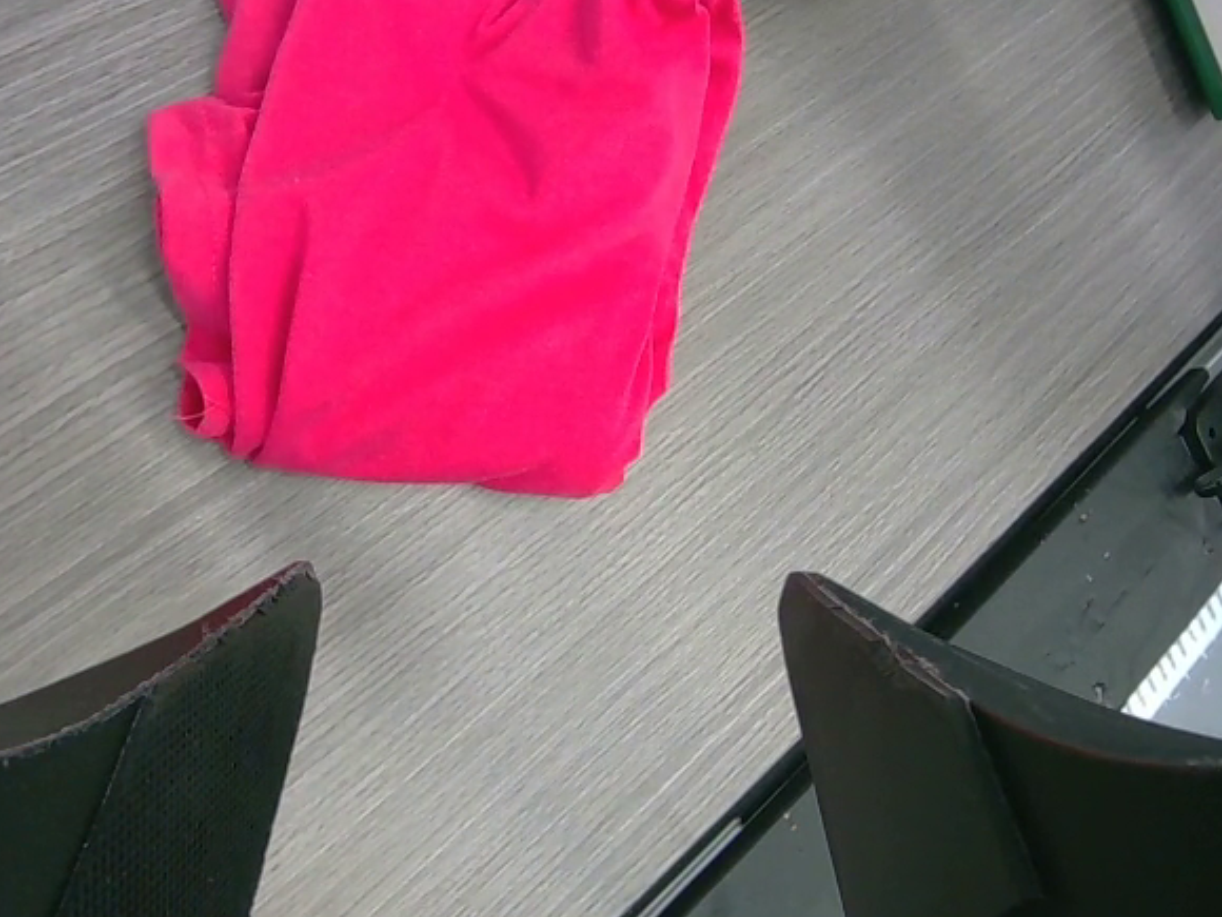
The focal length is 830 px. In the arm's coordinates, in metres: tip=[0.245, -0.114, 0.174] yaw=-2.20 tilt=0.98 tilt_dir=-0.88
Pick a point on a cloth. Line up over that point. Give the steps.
Cloth: pixel (430, 192)
Going straight down, the gripper lands at: (402, 555)
Gap right in the picture ≈ -0.001 m
Gap up in the picture ≈ 0.115 m
Picture right, in the arm's axes = (cos(yaw), sin(yaw)) = (cos(-2.20), sin(-2.20)) = (-0.589, -0.808)
Picture up, in the arm's axes = (-sin(yaw), cos(yaw)) = (0.808, -0.589)
Move = gap right * picture right + gap up * picture up = -0.001 * (-0.589, -0.808) + 0.115 * (0.808, -0.589) = (0.094, -0.067) m
Goal = tip + move = (0.245, -0.114) + (0.094, -0.067) = (0.339, -0.181) m
Length of the move = sqrt(0.094^2 + (-0.067)^2) = 0.115 m
Lined up already (within 0.02 m)? 0.115 >= 0.02, so no
